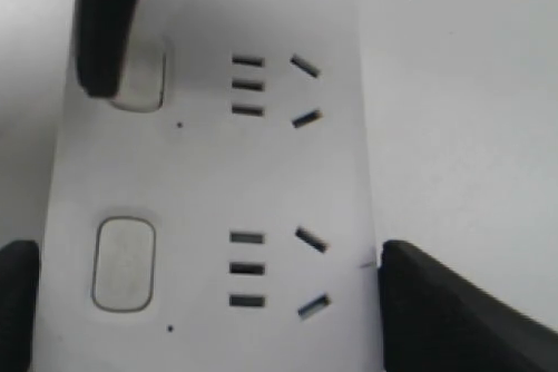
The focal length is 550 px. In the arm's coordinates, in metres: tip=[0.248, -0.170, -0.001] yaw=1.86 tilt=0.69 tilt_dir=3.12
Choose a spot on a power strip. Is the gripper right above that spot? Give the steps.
Power strip: at (209, 309)
Spot straight below the gripper: (213, 302)
Gap right in the image ~ -0.005 m
Gap up in the image ~ -0.002 m
Image right, in the arm's axes = (cos(yaw), sin(yaw)) = (cos(1.86), sin(1.86)) = (-0.285, 0.958)
Image up, in the arm's axes = (-sin(yaw), cos(yaw)) = (-0.958, -0.285)
Move = gap right * image right + gap up * image up = -0.005 * (-0.285, 0.958) + (-0.002) * (-0.958, -0.285) = (0.003, -0.004) m
Goal = tip + move = (0.248, -0.170) + (0.003, -0.004) = (0.251, -0.174) m
Distance to move = sqrt(0.003**2 + (-0.004)**2) = 0.005 m
Lined up (within 0.02 m)? 0.005 < 0.02, so yes
